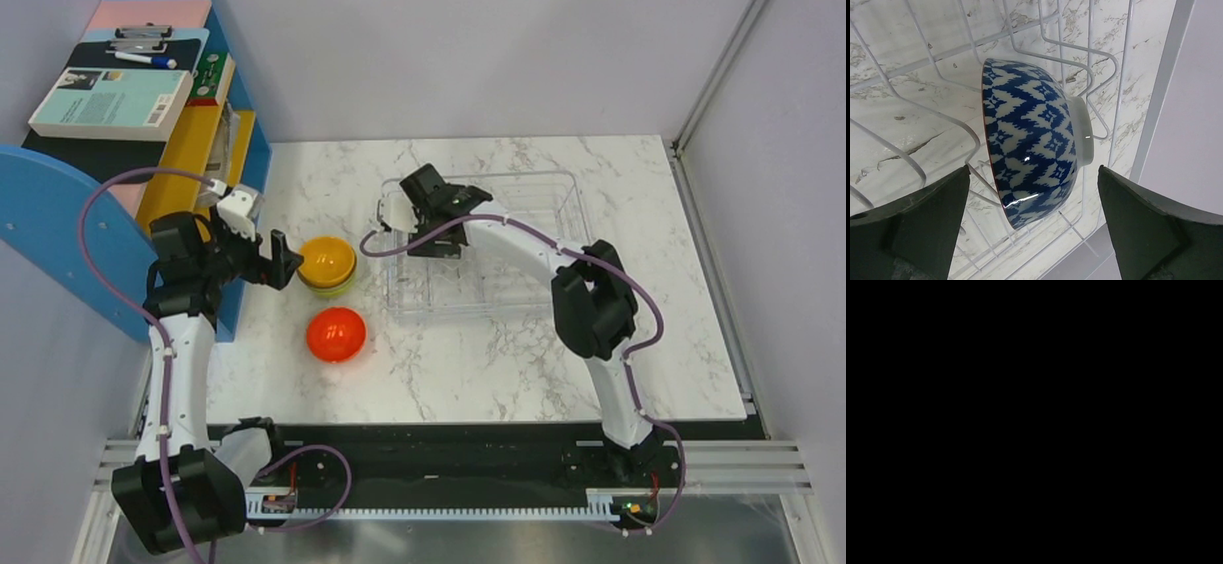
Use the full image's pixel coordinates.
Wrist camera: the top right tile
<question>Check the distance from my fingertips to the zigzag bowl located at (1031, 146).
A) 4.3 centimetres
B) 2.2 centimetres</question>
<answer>A</answer>
